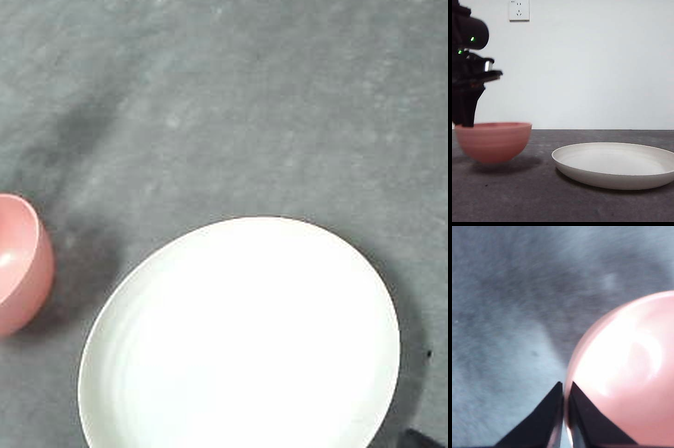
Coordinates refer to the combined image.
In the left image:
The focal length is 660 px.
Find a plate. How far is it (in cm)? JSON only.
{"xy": [238, 365], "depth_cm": 41.5}
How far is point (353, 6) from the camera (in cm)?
55.3
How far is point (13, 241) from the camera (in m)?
0.535
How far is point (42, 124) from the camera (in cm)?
65.5
